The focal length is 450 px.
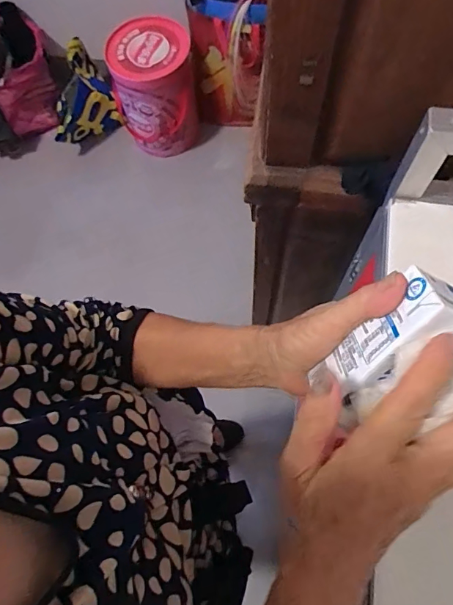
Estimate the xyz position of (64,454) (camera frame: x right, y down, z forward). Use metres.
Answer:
(-0.100, 0.094, 0.277)

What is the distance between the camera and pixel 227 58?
1417mm

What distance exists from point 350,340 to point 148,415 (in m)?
0.185

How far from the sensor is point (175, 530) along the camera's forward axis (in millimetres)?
348

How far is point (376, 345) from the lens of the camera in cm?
26.7

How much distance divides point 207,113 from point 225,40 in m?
0.281

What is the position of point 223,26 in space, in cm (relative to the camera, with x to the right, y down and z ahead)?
(-1.0, -82.4, 133.1)

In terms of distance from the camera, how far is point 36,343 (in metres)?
0.311

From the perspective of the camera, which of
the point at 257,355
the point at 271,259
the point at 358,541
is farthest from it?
the point at 271,259

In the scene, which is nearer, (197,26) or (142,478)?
(142,478)

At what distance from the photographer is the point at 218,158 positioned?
171.7cm

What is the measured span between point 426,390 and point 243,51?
1.418m

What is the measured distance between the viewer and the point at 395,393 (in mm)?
231

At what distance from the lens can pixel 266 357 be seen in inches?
12.84

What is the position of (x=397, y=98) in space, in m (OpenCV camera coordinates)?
(0.153, -0.183, 0.399)

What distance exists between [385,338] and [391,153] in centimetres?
27.0

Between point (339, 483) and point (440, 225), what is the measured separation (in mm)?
292

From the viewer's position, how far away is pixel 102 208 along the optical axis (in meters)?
1.871

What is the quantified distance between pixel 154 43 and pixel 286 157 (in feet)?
3.644

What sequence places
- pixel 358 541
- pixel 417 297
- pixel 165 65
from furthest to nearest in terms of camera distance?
1. pixel 165 65
2. pixel 417 297
3. pixel 358 541

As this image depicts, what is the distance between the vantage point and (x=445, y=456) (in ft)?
0.732

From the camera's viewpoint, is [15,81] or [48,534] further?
[15,81]

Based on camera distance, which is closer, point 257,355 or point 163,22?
point 257,355
